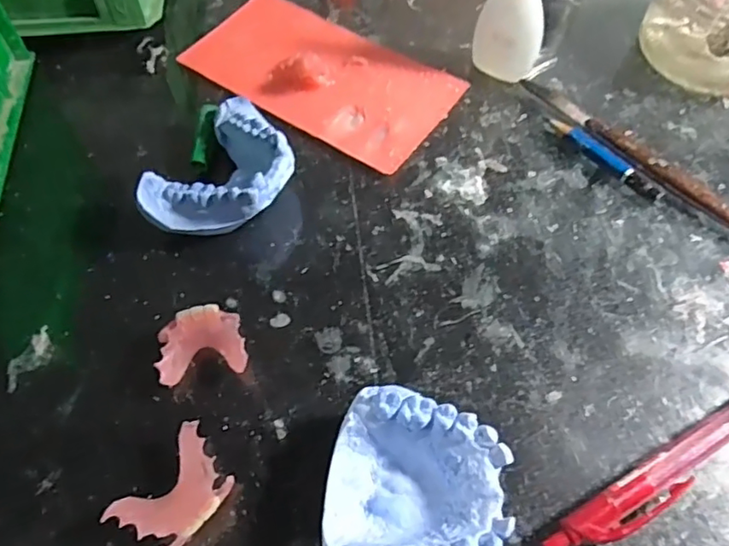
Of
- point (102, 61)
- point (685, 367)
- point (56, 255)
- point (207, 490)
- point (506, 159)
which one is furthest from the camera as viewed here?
point (102, 61)

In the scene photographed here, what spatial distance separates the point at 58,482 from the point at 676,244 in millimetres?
275

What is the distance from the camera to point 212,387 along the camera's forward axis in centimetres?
23.4

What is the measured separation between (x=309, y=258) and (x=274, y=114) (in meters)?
0.089

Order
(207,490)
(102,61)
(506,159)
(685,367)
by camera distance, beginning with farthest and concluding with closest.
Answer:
(102,61), (506,159), (685,367), (207,490)

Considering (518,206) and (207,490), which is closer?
(207,490)

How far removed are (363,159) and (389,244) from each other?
0.166 ft

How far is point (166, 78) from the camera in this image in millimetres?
323

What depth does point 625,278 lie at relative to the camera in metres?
0.258

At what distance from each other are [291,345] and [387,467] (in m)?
0.066

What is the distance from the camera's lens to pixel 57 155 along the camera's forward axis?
29.2 centimetres

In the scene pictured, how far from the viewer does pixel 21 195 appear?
0.907ft

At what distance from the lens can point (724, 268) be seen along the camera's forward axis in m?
0.259

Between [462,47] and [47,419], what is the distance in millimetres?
278

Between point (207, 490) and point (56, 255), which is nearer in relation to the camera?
point (207, 490)

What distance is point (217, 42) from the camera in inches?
12.96

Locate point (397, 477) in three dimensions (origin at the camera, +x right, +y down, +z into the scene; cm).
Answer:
(1.1, 7.2, 20.5)

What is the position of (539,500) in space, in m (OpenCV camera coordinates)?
(0.064, 0.083, 0.215)

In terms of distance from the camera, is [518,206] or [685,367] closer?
[685,367]

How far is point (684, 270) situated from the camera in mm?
260

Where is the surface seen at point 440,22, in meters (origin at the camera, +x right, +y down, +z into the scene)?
(0.045, -0.149, 0.343)

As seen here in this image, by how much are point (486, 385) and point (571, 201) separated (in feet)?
0.338

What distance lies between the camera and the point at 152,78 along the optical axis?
32.3 cm
